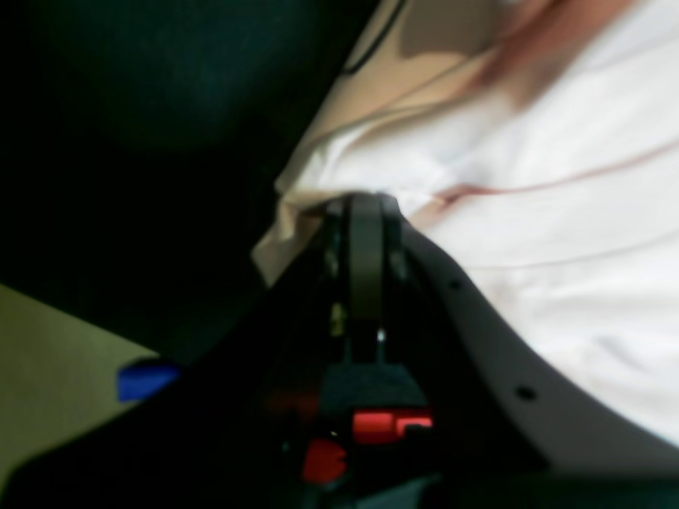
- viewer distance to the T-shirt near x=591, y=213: 125 millimeters
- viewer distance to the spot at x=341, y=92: 114 millimeters
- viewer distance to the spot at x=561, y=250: 126 millimeters
